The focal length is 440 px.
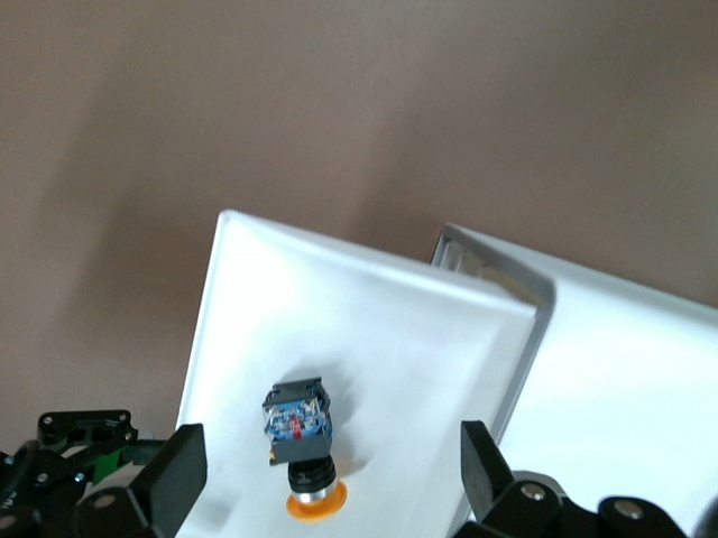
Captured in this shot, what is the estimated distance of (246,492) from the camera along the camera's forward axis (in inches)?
11.45

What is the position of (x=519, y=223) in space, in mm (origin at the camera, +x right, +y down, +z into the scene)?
(166, -49, 454)

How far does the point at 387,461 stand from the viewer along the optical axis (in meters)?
0.279

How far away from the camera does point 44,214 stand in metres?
0.451

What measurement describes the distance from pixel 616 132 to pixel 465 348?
1.052ft

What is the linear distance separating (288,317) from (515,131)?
311 mm

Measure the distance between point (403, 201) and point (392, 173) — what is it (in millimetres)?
31

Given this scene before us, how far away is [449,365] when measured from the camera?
26.4cm

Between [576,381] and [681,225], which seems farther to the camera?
[681,225]

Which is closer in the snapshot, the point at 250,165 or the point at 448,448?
the point at 448,448

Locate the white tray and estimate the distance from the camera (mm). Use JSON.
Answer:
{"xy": [370, 336], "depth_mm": 264}

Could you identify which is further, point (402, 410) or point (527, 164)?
point (527, 164)

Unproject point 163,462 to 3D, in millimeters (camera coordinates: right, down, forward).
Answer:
(-56, 54, 122)

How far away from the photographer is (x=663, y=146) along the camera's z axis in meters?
0.437

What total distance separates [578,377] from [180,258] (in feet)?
1.281

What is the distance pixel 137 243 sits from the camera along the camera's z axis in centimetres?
45.8

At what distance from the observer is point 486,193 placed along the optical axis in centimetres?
44.7

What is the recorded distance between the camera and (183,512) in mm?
130
